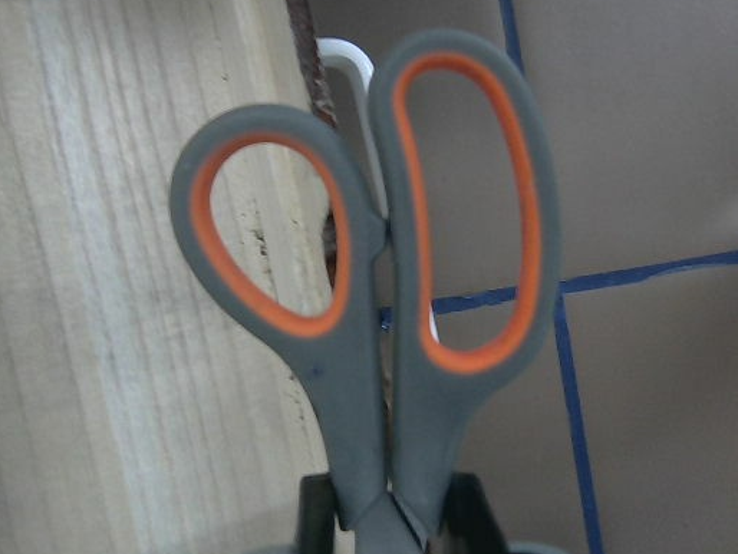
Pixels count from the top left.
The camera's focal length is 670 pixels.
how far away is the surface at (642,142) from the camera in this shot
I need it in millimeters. 458 millimeters.
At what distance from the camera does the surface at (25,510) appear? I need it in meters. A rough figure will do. 0.25 meters.
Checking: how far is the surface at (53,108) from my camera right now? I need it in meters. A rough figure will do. 0.26 meters.
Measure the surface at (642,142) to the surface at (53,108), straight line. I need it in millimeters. 367 millimeters.
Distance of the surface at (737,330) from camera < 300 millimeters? No.
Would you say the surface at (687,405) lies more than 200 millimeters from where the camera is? Yes.
